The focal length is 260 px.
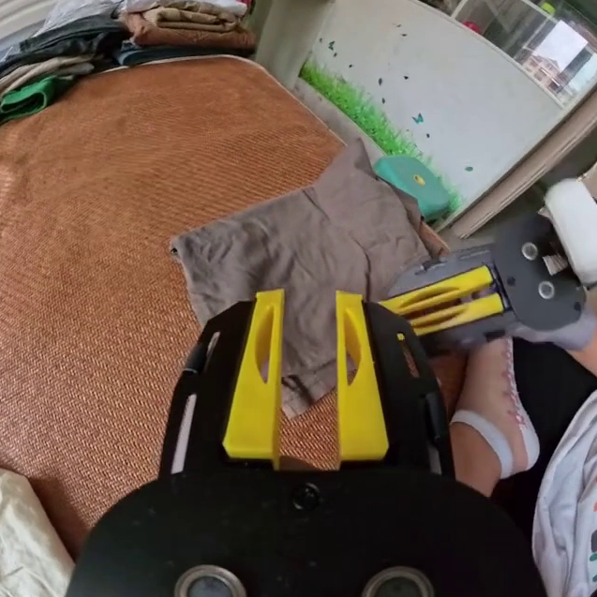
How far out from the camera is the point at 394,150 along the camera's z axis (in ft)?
7.28

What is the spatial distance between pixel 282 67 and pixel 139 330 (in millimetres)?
3750

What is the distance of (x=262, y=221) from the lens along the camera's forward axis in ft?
1.84

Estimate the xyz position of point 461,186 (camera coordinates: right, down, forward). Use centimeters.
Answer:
(141.1, -97.4, 189.4)

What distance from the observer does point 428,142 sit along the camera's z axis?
193.8cm

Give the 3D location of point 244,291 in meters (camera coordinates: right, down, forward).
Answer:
(-0.099, -0.014, 0.476)

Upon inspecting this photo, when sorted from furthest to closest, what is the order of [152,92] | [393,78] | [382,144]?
[382,144], [393,78], [152,92]

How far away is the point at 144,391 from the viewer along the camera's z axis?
37.7 cm

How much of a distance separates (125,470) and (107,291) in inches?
12.40

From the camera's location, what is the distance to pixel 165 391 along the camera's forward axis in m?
0.39

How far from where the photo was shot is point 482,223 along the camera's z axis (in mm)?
2107

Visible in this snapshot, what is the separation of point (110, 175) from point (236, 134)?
38.7 cm

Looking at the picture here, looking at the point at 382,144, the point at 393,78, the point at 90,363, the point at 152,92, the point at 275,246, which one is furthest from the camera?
the point at 382,144

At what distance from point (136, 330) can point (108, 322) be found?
0.06 m

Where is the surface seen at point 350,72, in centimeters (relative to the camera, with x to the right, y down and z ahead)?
(53.2, -237.2, 212.0)

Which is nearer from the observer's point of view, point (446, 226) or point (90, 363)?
point (90, 363)

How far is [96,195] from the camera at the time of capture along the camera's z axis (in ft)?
1.58

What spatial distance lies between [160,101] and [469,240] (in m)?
2.76

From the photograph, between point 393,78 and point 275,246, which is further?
point 393,78

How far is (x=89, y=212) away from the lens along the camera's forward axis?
46.3 centimetres

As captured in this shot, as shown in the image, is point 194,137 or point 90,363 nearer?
point 90,363

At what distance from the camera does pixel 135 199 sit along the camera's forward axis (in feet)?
1.67

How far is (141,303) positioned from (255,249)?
243 millimetres
